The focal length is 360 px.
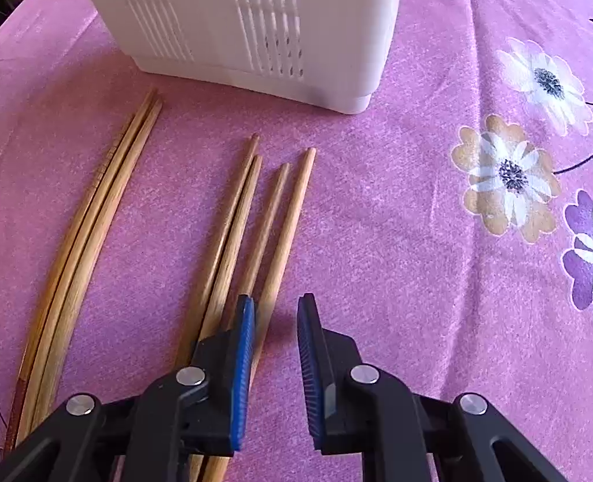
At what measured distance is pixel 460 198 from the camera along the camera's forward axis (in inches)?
5.71

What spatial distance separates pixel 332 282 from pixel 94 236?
0.107 metres

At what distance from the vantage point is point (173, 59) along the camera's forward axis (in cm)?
15.4

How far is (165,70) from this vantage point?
0.542 feet

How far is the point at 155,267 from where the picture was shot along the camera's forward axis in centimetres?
14.3

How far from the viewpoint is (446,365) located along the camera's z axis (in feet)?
0.414

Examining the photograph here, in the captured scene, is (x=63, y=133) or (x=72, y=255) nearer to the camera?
(x=72, y=255)

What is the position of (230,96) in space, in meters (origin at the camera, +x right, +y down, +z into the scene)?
(-0.032, -0.071, 0.165)

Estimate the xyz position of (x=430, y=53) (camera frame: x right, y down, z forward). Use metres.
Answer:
(0.077, -0.103, 0.169)

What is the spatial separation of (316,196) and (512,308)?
9.8 cm

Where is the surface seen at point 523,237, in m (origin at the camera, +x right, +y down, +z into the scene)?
(0.103, 0.000, 0.138)

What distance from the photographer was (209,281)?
0.139 m

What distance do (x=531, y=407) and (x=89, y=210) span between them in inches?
8.64

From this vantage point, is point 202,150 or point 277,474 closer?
point 277,474

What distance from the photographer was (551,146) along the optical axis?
15.0 cm

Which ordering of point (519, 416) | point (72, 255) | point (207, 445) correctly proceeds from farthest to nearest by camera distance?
point (72, 255)
point (519, 416)
point (207, 445)

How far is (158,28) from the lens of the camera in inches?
5.16

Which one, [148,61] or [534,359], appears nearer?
[534,359]

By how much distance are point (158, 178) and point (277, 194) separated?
2.24 inches

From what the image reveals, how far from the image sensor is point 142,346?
0.133 metres

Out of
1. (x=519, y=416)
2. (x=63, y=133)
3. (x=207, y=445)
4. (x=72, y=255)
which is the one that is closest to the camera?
(x=207, y=445)

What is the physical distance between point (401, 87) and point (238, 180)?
3.71 inches

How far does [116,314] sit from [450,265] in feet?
0.466
